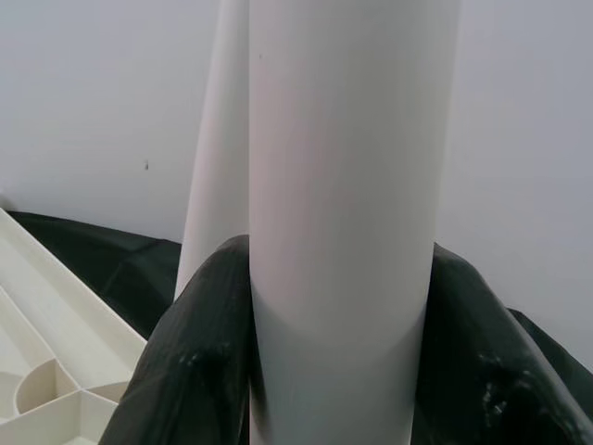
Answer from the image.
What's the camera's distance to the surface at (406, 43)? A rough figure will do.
approx. 0.06 m
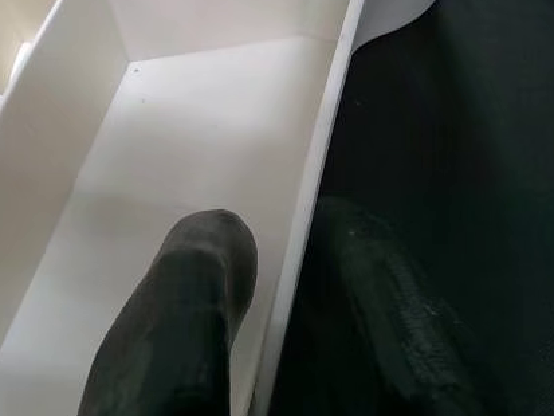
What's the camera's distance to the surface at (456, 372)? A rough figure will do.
approx. 0.06 m
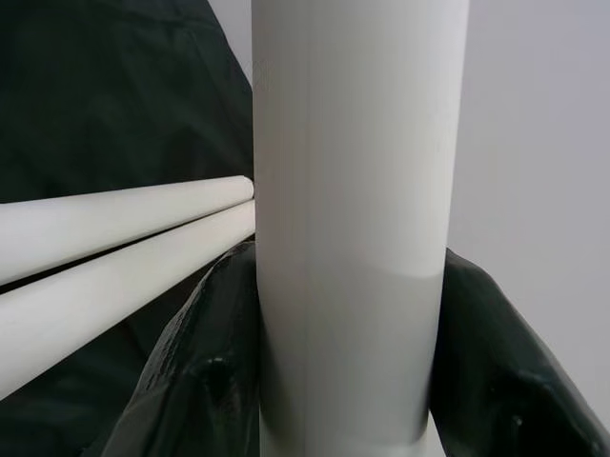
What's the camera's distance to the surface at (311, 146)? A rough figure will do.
approx. 0.06 m
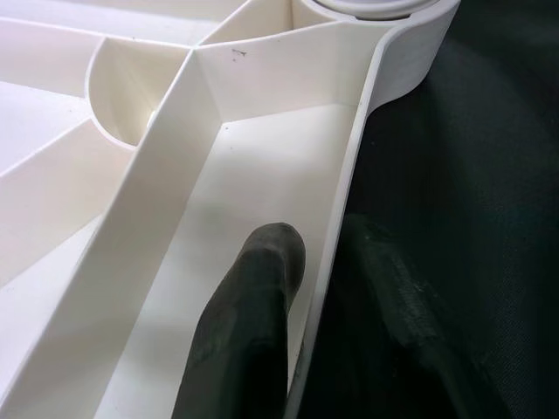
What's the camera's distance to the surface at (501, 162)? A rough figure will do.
approx. 0.12 m
